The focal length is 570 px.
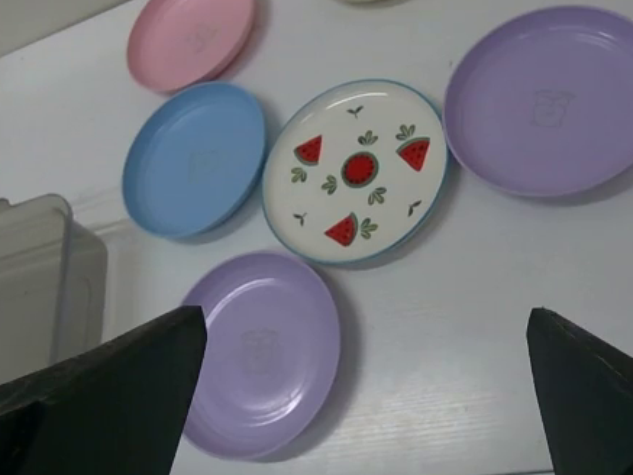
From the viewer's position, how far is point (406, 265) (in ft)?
1.737

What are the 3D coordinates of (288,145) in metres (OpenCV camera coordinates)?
(-0.029, -0.102, 0.646)

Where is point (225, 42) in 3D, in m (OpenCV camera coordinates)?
(-0.115, -0.251, 0.755)

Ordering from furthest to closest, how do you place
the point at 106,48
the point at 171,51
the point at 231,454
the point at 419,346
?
the point at 106,48 → the point at 171,51 → the point at 231,454 → the point at 419,346

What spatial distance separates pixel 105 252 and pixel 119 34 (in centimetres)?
35.1

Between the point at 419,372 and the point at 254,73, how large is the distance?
424 mm

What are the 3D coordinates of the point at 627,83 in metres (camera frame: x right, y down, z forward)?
(0.279, -0.139, 0.481)

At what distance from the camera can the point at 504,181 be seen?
504 millimetres

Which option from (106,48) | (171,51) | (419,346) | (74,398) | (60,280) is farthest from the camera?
(106,48)

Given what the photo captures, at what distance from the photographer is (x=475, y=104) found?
0.552 m

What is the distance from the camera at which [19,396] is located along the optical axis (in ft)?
0.302

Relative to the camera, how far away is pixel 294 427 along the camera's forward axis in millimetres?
523

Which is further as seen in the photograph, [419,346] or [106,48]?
[106,48]

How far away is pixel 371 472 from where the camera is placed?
0.480m

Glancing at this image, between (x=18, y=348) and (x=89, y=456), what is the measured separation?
2.355 ft

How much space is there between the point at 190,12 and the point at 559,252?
60.5 cm

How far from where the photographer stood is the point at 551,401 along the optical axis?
123 mm

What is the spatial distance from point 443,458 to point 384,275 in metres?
0.172

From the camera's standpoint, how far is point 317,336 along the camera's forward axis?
54.8cm

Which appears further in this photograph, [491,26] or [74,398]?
[491,26]

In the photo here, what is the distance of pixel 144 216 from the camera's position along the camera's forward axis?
69.8 cm

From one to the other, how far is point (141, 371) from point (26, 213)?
2.144 feet

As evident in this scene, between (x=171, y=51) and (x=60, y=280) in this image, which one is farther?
(x=171, y=51)
